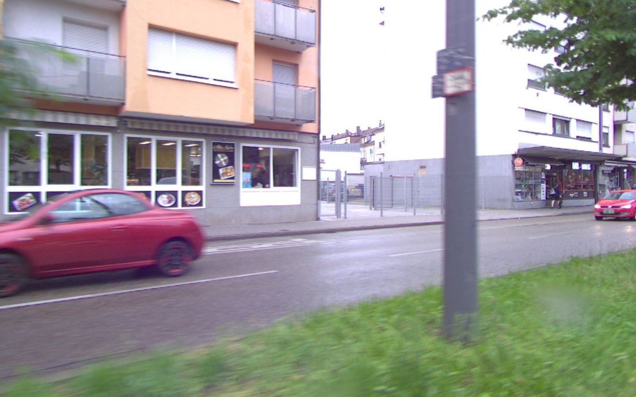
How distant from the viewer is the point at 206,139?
1594cm

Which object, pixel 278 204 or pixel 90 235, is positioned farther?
pixel 278 204

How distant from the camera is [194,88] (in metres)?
14.5

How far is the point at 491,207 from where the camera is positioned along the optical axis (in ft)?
94.5

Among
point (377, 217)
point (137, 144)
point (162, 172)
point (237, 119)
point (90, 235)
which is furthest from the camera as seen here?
point (162, 172)

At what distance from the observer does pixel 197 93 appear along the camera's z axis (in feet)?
47.8

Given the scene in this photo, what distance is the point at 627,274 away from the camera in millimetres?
6541

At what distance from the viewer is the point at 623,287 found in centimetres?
596

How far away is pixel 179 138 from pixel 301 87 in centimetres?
544

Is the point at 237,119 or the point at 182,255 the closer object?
the point at 182,255

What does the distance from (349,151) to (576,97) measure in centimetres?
5393

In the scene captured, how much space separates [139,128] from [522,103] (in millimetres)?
25238

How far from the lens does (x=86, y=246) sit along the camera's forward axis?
21.0 ft

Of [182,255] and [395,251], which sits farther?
[395,251]

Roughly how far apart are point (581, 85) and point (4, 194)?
14.0 m

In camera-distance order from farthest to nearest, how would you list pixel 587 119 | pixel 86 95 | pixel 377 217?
pixel 587 119, pixel 377 217, pixel 86 95

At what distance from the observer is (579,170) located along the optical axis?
38036mm

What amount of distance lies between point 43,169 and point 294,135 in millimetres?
9192

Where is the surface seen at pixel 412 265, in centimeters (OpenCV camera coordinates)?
(163, 112, 794)

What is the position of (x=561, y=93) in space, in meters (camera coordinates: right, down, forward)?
(4.57, -1.92, 8.62)

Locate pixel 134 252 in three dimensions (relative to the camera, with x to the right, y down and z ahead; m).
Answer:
(-2.87, 0.81, 6.81)

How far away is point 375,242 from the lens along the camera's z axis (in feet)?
38.9

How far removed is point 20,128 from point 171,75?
41.0ft
